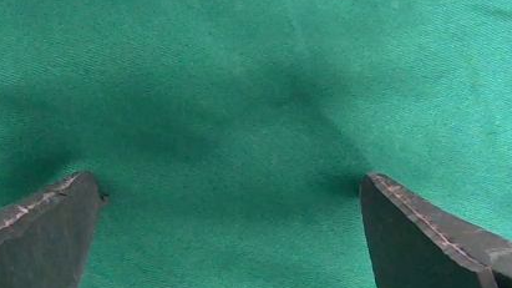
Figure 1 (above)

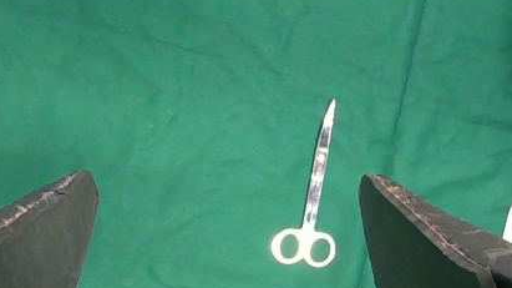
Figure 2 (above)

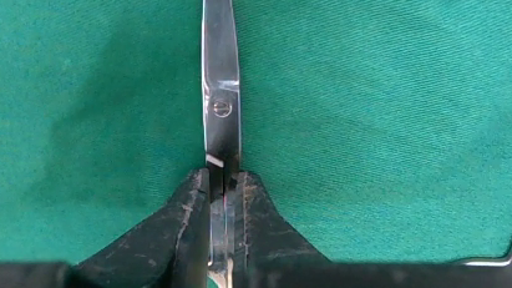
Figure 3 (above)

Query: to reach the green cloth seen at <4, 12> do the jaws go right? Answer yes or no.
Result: No.
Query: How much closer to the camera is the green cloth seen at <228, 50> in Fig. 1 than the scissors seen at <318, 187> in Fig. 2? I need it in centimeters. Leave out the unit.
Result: 24.8
